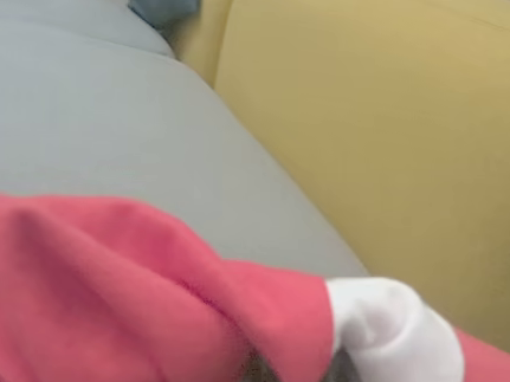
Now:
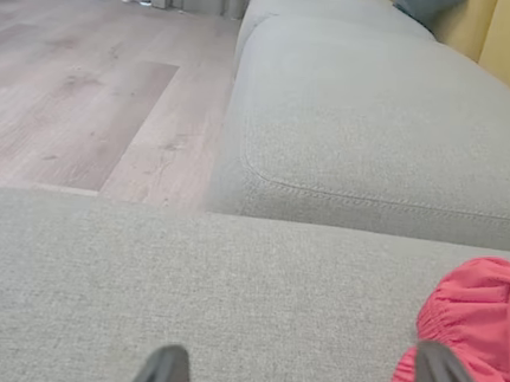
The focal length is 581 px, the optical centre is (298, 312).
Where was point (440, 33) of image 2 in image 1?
[176, 44]
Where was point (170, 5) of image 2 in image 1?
out of view
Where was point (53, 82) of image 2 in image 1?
out of view
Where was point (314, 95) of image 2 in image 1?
out of view
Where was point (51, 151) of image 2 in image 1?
out of view
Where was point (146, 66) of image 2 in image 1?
out of view
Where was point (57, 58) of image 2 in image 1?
out of view
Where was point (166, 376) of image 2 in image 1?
moved
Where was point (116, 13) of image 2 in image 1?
out of view
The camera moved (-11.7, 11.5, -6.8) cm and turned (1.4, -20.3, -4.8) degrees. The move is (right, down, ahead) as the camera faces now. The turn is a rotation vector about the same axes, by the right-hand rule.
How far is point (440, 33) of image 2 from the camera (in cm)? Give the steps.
In image 1: (176, 44)
Lens distortion: small
With the camera's turn undone = (176, 44) rotated by (-1.4, 20.3, 4.8) degrees = (406, 62)
Disparity in x = 406 - 440 = -34 px
Pixels from centre = 406 - 298 = 108 px
Depth = (focal length · move right - pixels from centre · move ahead) / disparity = (581 · (-11.7) - 108 · (-6.8)) / (-34) = (-6797.7 - (-734.4)) / (-34) = -6063.3 / (-34) = 178.3 cm
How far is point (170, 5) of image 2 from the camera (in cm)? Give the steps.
In image 1: out of view, so can't triangulate
Depth by eye ≈ 331.4 cm
